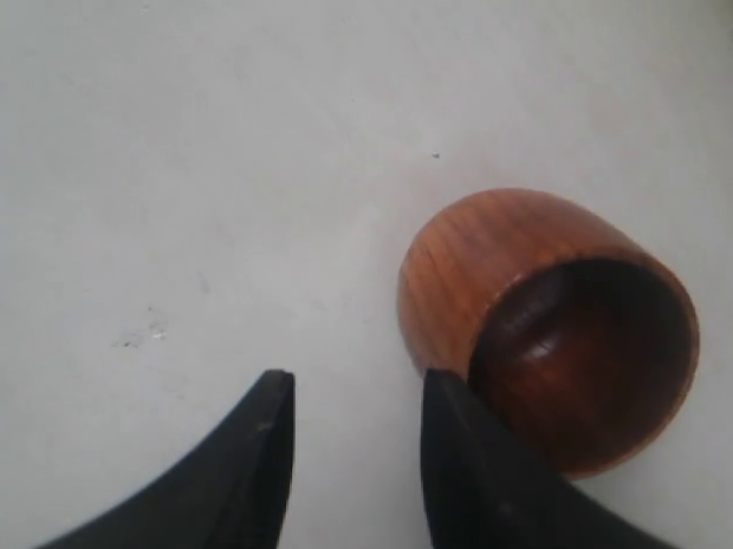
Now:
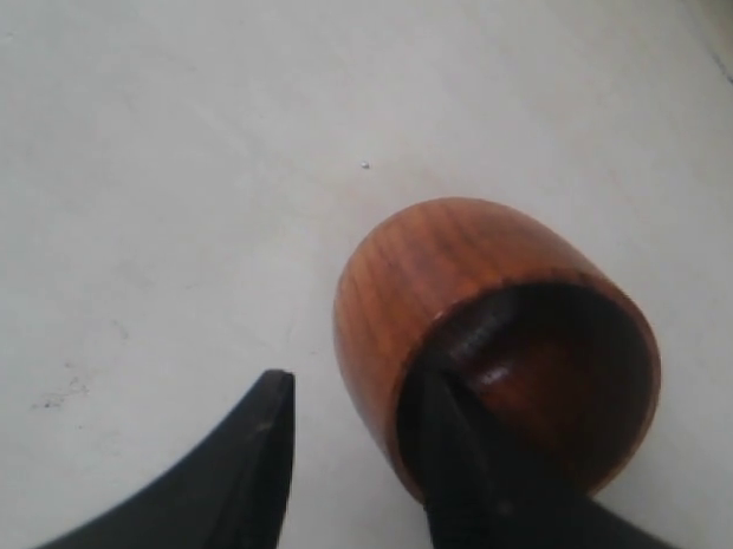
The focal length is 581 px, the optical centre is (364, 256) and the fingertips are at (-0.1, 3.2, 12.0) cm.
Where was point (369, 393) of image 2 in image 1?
[444, 348]
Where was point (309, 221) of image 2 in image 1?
[379, 200]
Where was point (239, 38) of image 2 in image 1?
[340, 31]
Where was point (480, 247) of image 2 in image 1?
[553, 225]
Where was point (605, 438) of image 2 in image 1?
[641, 410]
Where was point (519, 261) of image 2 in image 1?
[589, 238]
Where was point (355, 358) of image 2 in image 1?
[427, 318]
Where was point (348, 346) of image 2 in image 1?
[420, 308]
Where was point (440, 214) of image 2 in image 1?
[509, 198]
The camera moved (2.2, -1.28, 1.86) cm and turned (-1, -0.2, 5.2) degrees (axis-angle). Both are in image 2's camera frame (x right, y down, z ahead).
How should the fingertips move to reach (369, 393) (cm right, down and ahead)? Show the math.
In image 1: (444, 348)
Lens distortion: small
Corrected for the turn = (444, 348) rotated by (1, 0.2, -5.2) degrees = (453, 330)
Disparity in x = 453 - 369 = 84 px
Pixels from centre = 453 - 364 = 89 px
Depth = (focal length * move right - pixels from centre * move ahead) / disparity = (581 * 2.2 - 89 * 1.86) / 84 = (1278.2 - 165.54) / 84 = 1112.66 / 84 = 13.2 cm
Right of the camera = (x - centre x) * depth / focal length = (369 - 364) * 13.2 / 581 = 0.1 cm
Down from the camera = (y - centre y) * depth / focal length = (393 - 256) * 13.2 / 581 = 3.1 cm
From the fingertips = (right, down, depth) - fingertips = (0.1, 3.1, 13.2) - (-0.1, 3.2, 12.0) = (0.2, -0.1, 1.2) cm
Between the fingers? maybe
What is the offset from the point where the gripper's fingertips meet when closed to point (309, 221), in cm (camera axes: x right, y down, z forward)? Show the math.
In image 1: (379, 200)
Lens distortion: small
Corrected for the turn = (379, 200) rotated by (1, 0.2, -5.2) degrees = (375, 189)
Disparity in x = 375 - 309 = 66 px
Pixels from centre = 375 - 364 = 11 px
Depth = (focal length * move right - pixels from centre * move ahead) / disparity = (581 * 2.2 - 11 * 1.86) / 66 = (1278.2 - 20.46) / 66 = 1257.74 / 66 = 19.1 cm
Right of the camera = (x - centre x) * depth / focal length = (309 - 364) * 19.1 / 581 = -1.8 cm
Down from the camera = (y - centre y) * depth / focal length = (221 - 256) * 19.1 / 581 = -1.2 cm
From the fingertips = (right, down, depth) - fingertips = (-1.8, -1.2, 19.1) - (-0.1, 3.2, 12.0) = (-1.7, -4.4, 7.1) cm
Between the fingers? no
